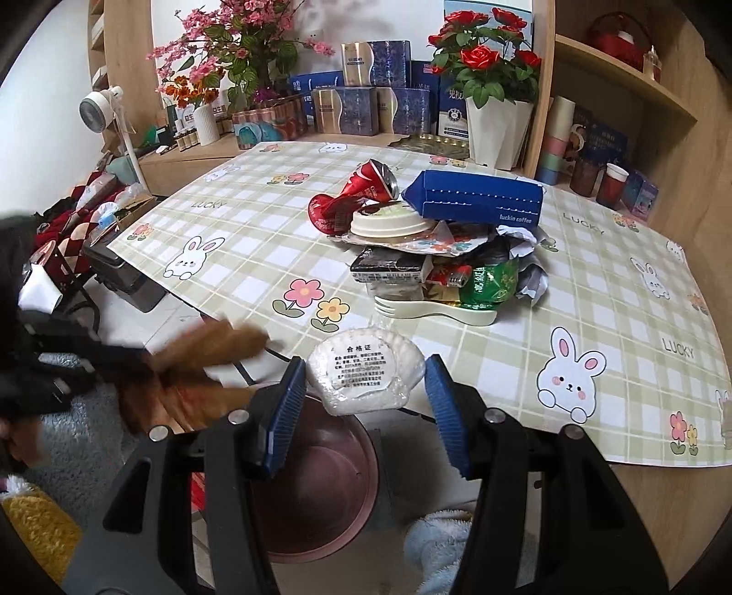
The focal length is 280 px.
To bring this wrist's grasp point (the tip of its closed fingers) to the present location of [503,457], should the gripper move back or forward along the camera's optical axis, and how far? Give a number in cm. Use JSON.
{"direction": "back", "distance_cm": 7.2}

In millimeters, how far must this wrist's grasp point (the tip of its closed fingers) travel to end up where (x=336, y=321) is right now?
134

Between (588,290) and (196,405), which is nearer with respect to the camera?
(196,405)

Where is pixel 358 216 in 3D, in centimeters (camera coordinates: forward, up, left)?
(27.7, 7.8, 0.8)

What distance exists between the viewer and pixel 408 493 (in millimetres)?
521

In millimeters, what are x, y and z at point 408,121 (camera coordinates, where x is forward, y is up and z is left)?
(766, 541, -131)

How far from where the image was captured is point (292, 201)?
16.95 inches

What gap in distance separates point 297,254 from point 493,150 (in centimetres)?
53.4

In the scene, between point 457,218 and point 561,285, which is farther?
point 561,285

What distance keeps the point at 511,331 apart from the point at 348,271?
18.1 cm

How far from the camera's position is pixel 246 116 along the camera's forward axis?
729 mm

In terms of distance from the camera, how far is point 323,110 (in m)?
0.802

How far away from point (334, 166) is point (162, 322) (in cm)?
89.7

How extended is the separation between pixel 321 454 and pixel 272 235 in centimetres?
43.0

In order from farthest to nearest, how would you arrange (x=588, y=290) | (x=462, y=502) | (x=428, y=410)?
(x=462, y=502) → (x=588, y=290) → (x=428, y=410)

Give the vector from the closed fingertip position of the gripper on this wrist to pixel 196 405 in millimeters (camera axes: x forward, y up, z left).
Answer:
(28, -41, 119)

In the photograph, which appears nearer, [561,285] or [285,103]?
[561,285]

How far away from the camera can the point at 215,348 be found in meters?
0.193

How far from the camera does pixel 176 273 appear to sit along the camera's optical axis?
1.052 ft

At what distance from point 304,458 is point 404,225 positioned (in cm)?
48.7

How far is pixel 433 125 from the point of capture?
30.48 inches

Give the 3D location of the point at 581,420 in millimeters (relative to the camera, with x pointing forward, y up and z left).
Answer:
(171, -109, -184)

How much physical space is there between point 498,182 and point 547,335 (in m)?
0.154

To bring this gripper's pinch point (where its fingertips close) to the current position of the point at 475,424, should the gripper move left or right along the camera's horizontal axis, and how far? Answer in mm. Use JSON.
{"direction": "right", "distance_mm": 32}

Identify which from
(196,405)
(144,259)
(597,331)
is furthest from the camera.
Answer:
(144,259)

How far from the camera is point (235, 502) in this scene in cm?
4.4

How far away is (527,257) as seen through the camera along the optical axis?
25.0 cm
